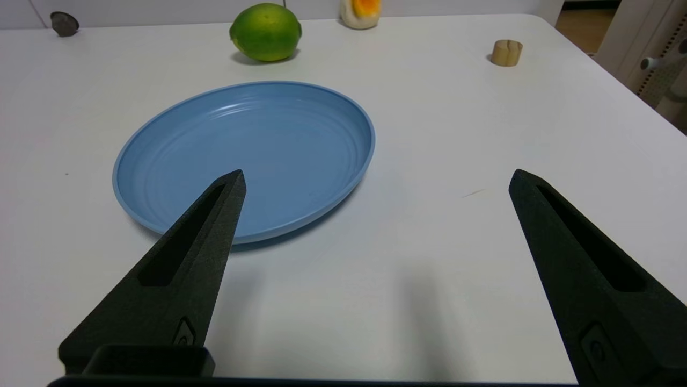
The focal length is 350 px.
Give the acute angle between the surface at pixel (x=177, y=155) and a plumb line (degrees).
81°
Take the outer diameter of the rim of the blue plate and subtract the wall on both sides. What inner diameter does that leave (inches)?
7.5in
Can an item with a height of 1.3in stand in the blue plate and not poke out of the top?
nope
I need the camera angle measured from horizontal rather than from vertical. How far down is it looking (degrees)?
43°
